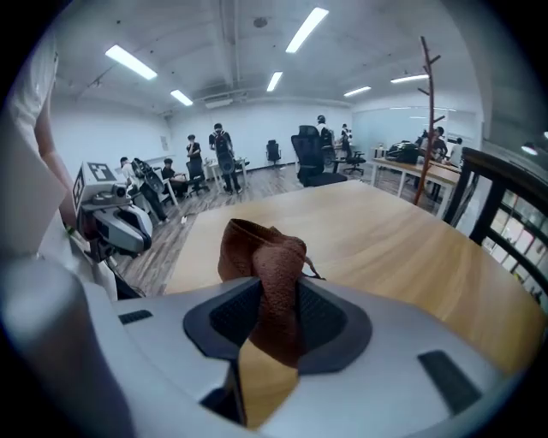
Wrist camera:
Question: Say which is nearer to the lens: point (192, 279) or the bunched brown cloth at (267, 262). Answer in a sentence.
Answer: Comparing point (192, 279) and the bunched brown cloth at (267, 262), the smaller distance from the camera belongs to the bunched brown cloth at (267, 262).

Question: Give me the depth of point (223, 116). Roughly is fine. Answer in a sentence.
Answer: The depth of point (223, 116) is 3.9 meters.

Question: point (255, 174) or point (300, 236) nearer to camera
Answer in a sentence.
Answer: Comparing point (255, 174) and point (300, 236), the smaller distance from the camera belongs to point (300, 236).

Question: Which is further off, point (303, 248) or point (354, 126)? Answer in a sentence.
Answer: As for point (303, 248) and point (354, 126), the farther away is point (354, 126).

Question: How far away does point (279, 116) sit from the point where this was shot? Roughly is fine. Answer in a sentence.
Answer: The picture puts point (279, 116) at a depth of 4.3 meters.

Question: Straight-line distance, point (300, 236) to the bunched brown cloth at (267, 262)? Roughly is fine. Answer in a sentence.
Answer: In the real scene, point (300, 236) and the bunched brown cloth at (267, 262) are separated by 0.2 meters, point to point.

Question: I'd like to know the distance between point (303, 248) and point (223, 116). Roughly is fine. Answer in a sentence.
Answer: The real-world distance between point (303, 248) and point (223, 116) is approximately 5.8 meters.

